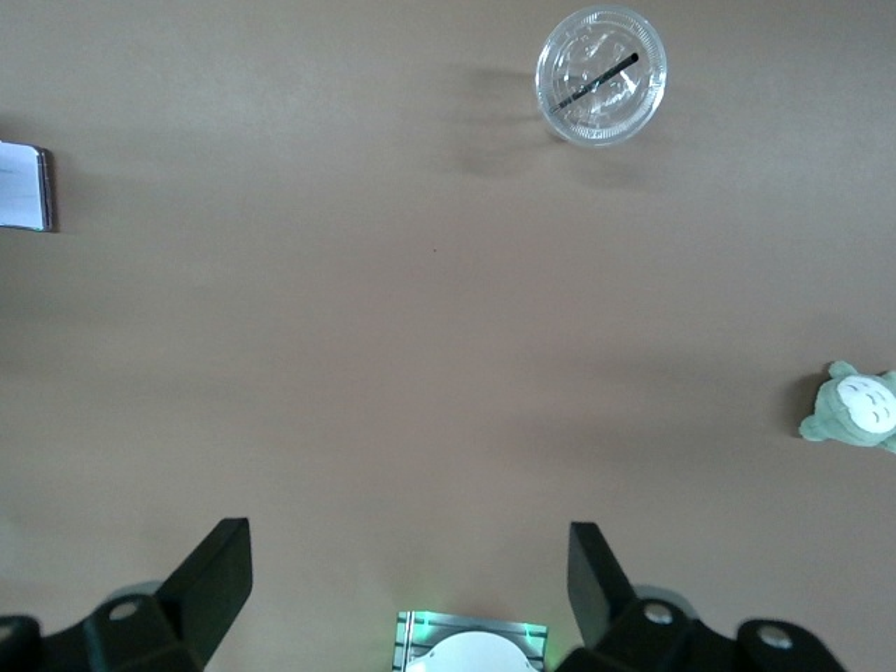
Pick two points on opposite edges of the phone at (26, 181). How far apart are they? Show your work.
Actual span ≈ 8.4 cm
Opposite edges: (26, 146), (26, 228)
Span in pixels = 228 - 146 = 82 px
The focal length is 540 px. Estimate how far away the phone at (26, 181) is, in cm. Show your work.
Depth = focal length · actual span / span in pixels = 540 · 8.4 / 82 = 55.3 cm
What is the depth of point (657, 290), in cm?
58.9
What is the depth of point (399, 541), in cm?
67.6
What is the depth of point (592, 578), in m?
0.121
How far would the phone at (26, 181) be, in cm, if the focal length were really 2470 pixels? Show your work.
Depth = focal length · actual span / span in pixels = 2470 · 8.4 / 82 = 253.0 cm
